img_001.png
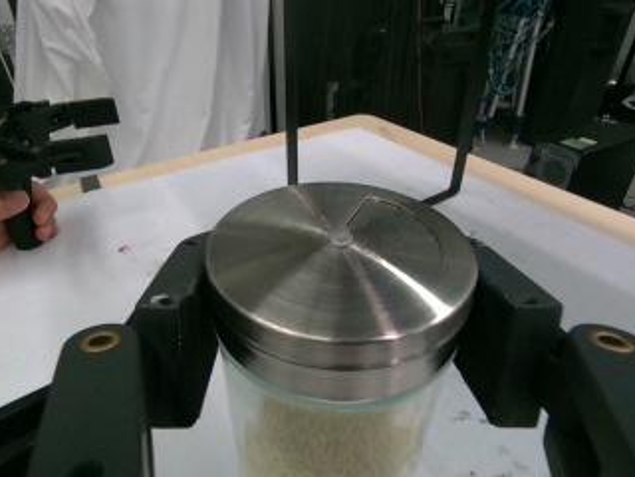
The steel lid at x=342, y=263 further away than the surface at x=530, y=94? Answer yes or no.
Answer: No
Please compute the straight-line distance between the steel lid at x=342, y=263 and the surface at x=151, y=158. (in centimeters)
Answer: 172.2 cm
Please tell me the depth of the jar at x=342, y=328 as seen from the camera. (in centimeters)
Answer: 6.9 cm
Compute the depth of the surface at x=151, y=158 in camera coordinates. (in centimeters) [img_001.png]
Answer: 164.3 cm
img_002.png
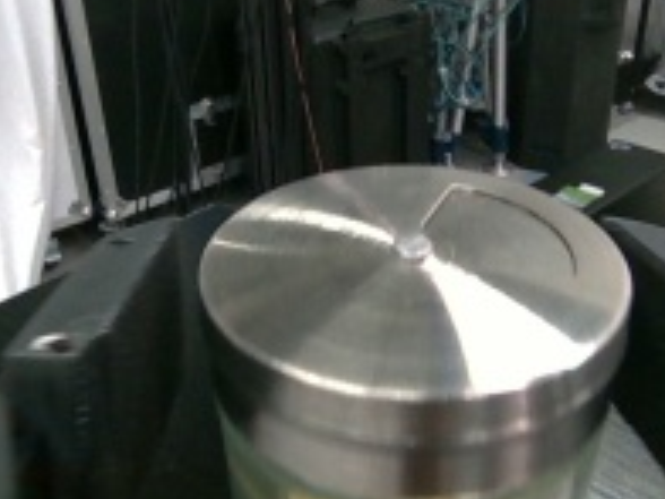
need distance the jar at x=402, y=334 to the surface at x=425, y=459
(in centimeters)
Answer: 1.2 cm
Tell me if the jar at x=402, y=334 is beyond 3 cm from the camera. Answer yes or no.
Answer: Yes
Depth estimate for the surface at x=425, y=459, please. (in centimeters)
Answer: 7.0 cm
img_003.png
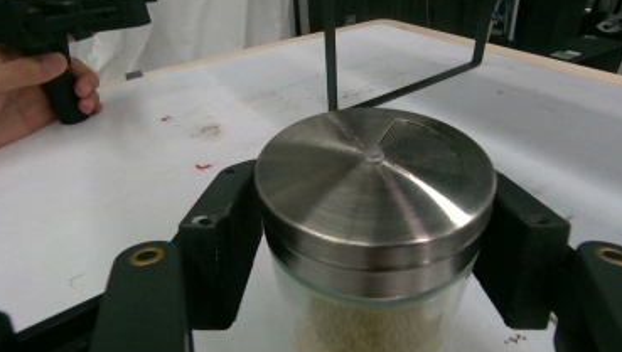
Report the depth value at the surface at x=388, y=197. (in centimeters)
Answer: 7.3 cm
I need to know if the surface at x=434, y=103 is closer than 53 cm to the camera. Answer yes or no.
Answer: Yes
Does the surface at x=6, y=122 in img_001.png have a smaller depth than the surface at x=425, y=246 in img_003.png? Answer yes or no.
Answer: No
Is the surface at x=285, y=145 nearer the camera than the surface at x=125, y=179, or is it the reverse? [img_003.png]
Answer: The surface at x=285, y=145
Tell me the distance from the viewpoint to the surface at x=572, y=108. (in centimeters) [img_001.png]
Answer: 213.6 cm
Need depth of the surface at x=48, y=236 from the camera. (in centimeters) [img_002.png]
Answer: 174.4 cm
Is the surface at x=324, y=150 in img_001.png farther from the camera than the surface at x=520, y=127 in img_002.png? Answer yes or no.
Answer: No
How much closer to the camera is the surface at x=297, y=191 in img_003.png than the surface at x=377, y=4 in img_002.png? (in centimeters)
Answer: 187.7 cm
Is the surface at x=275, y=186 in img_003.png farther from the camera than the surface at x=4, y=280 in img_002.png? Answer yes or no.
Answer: No
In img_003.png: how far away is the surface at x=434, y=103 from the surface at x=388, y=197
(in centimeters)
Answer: 27.5 cm
